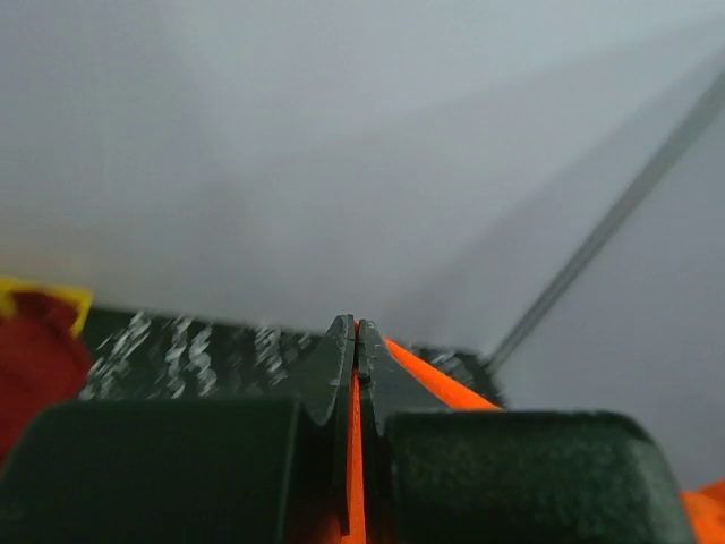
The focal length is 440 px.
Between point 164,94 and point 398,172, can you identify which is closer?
point 164,94

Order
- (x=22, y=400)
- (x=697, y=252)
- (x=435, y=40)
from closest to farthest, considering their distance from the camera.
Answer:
(x=22, y=400) → (x=435, y=40) → (x=697, y=252)

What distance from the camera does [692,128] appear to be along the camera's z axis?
0.86 metres

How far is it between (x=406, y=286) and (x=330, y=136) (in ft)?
1.27

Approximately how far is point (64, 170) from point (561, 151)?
82.9 centimetres

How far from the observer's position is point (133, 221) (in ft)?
2.27

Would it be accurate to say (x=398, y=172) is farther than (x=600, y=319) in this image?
No

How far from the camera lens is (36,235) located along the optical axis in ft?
2.19

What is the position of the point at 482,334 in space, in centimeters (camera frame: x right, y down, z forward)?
(30.7, 15.3, 115.0)

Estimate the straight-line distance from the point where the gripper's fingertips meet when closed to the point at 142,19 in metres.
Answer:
0.56

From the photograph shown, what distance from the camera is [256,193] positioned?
0.72m

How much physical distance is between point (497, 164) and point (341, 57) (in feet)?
1.17

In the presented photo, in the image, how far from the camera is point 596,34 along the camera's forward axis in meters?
0.70

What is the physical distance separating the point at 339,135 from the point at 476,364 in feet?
2.33

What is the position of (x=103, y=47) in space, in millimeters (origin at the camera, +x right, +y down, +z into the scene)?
(-318, -280, 533)

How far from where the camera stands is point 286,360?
0.86 meters

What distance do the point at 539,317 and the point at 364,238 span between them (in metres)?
0.55

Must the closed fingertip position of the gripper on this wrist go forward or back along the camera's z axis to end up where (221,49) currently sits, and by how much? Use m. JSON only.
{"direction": "forward", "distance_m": 0.419}

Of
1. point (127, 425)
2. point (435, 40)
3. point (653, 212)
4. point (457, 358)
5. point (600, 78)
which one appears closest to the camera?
point (127, 425)

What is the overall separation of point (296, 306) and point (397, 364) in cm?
81.6

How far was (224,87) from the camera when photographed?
600 mm

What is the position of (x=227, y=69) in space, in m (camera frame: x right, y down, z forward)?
(-0.183, -0.276, 0.586)

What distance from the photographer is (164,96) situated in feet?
1.93

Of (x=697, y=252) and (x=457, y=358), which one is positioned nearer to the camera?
(x=697, y=252)

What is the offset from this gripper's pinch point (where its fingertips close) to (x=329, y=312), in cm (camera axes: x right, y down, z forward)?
(-7.3, 5.8, 79.5)

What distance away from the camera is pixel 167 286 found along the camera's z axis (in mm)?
789

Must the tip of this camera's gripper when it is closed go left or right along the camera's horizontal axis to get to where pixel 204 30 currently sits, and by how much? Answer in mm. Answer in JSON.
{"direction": "left", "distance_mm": 199}
